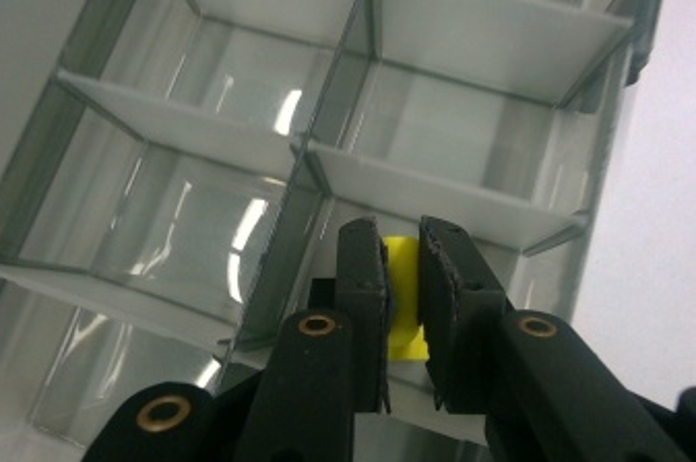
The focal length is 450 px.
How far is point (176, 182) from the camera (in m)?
0.144
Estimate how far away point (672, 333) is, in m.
0.130
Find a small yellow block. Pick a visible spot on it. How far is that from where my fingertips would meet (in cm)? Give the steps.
Where the fingertips would meet: at (397, 256), depth ≈ 11.4 cm
Small yellow block: at (401, 258), depth ≈ 9.9 cm
Ahead = object depth - fingertip depth = 9.9 - 11.4 = -1.5 cm
Right of the fingertips ≈ 0.0 cm
Down from the fingertips ≈ 0.0 cm
Distance = √(ahead² + right² + down²) = √((-1.5)² + 0.0² + 0.0²) = 1.5 cm
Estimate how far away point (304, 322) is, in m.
0.070
